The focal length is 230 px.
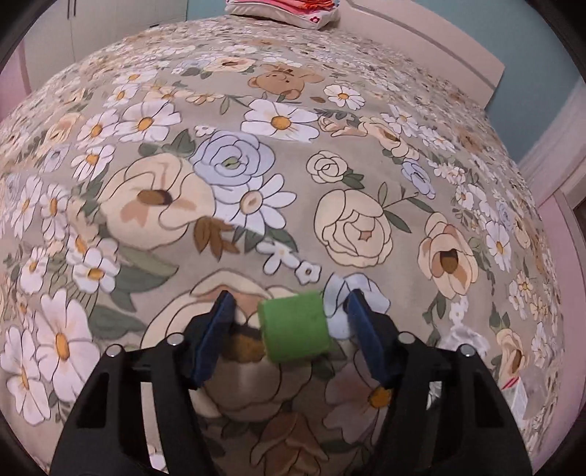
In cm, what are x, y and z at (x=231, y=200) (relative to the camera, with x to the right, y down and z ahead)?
(-4.0, -2.7, 14.5)

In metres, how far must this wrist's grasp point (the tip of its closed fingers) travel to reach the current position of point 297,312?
0.03

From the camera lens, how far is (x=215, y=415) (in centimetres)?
8.3

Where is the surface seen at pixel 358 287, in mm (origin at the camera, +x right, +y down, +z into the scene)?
(42, 30, 135)

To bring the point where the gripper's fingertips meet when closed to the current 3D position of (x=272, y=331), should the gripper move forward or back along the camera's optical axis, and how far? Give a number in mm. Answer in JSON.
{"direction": "back", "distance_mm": 39}

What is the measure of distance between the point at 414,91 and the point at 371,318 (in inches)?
27.16

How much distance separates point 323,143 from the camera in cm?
19.8

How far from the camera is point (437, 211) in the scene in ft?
0.63

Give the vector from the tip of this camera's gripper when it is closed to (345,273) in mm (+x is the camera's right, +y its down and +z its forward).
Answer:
(34, -14, 6)

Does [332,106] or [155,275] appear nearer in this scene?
[155,275]

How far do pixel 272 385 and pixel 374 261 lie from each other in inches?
4.03

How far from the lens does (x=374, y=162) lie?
20.2 centimetres

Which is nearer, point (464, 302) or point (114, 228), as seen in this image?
point (114, 228)

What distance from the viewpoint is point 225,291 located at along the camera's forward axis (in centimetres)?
11.2

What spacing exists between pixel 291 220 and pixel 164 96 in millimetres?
227

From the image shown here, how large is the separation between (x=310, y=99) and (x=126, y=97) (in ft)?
0.82

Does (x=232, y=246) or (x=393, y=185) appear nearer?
(x=232, y=246)

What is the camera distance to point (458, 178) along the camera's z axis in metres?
0.25

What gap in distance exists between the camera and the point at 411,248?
0.526 ft

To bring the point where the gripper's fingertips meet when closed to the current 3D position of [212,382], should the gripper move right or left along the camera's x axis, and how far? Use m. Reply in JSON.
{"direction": "left", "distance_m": 0.039}

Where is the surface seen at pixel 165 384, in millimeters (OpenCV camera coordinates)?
(-39, 44, 50)

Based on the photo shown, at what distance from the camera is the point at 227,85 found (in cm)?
23.4

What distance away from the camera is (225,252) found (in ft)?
0.42

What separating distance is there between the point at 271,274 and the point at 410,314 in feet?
0.33

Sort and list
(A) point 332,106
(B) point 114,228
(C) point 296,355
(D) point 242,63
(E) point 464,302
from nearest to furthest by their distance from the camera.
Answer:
(C) point 296,355 < (B) point 114,228 < (E) point 464,302 < (A) point 332,106 < (D) point 242,63

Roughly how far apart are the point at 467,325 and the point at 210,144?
0.27 metres

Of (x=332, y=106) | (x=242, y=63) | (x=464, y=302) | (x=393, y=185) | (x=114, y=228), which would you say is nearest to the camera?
(x=114, y=228)
